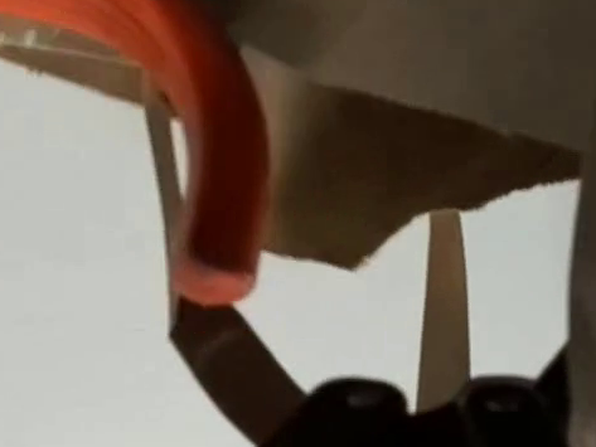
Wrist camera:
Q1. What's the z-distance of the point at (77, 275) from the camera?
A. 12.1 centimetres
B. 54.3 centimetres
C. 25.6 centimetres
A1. B

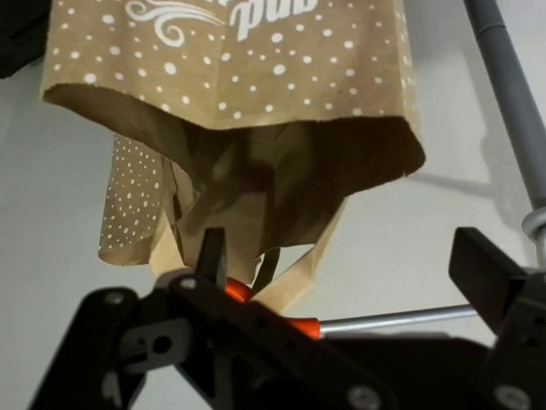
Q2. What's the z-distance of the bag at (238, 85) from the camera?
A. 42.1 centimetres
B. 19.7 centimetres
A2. B

